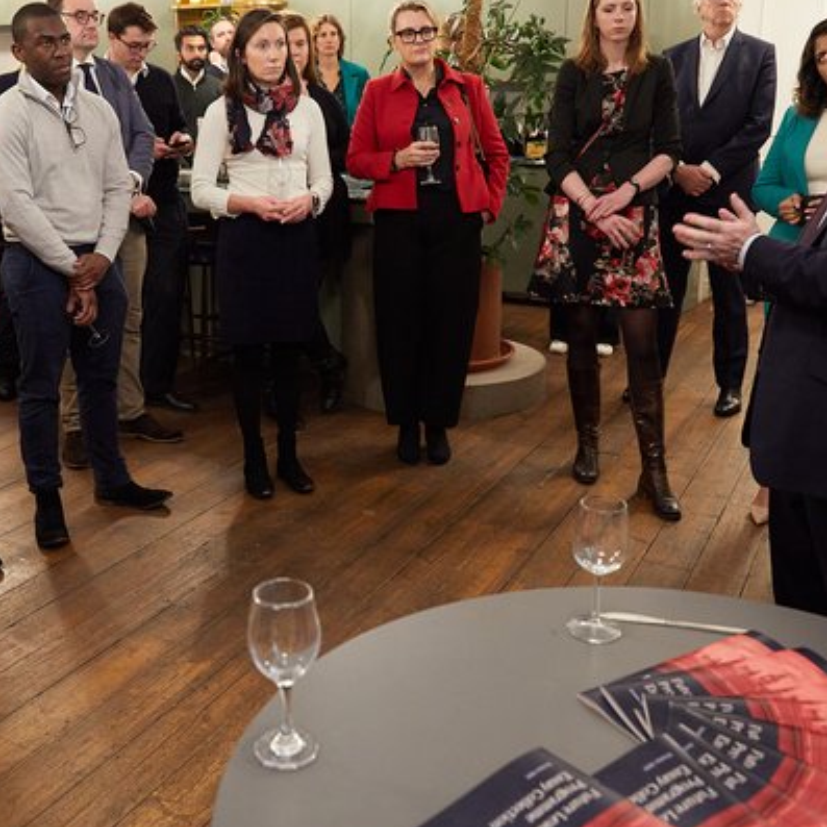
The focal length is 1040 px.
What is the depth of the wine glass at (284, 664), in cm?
122.6
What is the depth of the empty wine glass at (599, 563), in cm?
151.9
